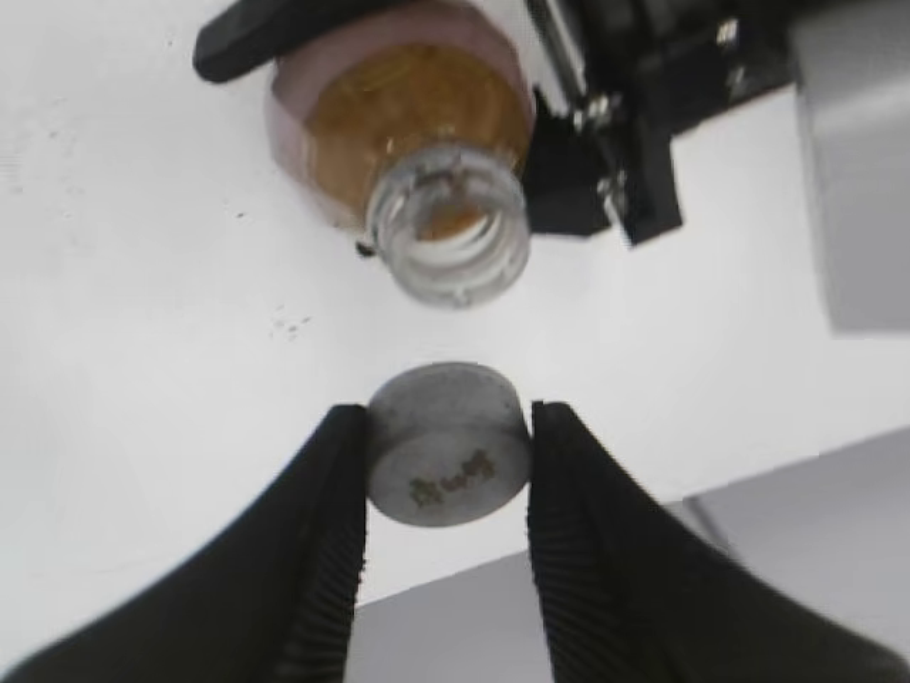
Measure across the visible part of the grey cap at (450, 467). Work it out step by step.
Physical size: about 2.9 cm
Edges: (450, 362), (450, 525)
Size in the image = 525 - 362 = 163 px
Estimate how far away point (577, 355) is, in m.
0.44
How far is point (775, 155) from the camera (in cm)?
38.4
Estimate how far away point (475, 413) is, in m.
0.11
